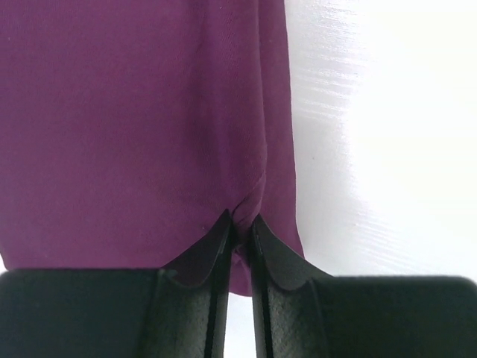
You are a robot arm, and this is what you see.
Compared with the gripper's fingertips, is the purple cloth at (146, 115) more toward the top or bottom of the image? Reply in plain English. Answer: The purple cloth at (146, 115) is nearer the top of the image than the gripper's fingertips.
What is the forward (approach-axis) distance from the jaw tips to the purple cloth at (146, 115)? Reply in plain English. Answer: The forward offset of the purple cloth at (146, 115) from the gripper's fingertips along the gripper's pointing direction is 46 millimeters.
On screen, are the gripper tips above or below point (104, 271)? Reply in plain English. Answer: In the 2D image, the gripper tips are above point (104, 271).
